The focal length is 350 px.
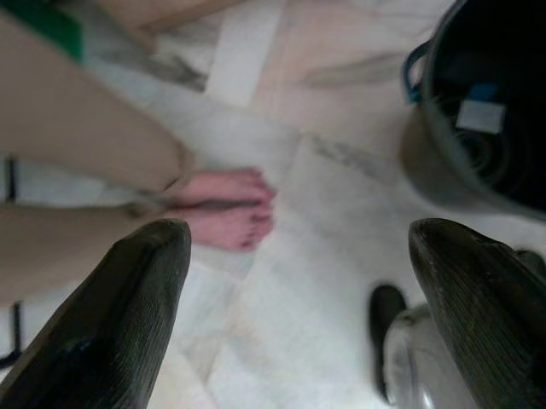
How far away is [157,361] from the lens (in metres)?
0.08

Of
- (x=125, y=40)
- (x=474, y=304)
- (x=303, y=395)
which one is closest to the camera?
(x=474, y=304)

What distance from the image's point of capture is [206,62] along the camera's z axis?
758mm

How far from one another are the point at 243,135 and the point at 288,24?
0.25 metres

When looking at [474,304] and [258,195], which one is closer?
[474,304]

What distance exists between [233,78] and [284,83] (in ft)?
0.37

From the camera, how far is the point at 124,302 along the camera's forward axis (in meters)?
0.06

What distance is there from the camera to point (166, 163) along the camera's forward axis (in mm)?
533

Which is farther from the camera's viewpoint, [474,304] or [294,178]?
[294,178]

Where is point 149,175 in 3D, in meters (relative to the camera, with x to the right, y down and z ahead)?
(-0.186, -0.043, 0.516)

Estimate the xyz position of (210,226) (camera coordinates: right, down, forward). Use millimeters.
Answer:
(-121, 42, 654)

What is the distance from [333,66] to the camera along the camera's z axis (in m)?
0.70

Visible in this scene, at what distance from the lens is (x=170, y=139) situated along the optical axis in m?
0.55

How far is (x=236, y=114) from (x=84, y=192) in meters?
0.41

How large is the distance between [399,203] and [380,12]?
0.39 meters

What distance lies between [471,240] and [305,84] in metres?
0.68

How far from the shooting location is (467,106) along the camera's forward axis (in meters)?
0.63

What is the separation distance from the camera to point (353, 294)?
0.64m

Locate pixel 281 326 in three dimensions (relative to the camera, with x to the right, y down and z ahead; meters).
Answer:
(0.014, 0.235, 0.661)

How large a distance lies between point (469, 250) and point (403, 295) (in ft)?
1.98

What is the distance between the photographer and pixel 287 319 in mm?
660

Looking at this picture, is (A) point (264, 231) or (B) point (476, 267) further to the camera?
(A) point (264, 231)

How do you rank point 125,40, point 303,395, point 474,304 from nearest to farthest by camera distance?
point 474,304 → point 303,395 → point 125,40
